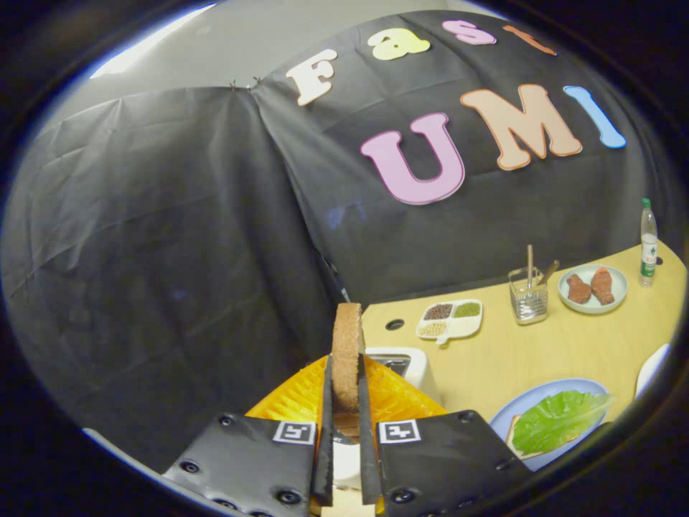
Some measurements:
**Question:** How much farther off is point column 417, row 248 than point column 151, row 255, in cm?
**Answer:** 34.2 cm

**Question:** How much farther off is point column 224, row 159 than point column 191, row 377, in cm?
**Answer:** 23.8 cm

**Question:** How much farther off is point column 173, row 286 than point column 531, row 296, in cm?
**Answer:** 13.8 cm

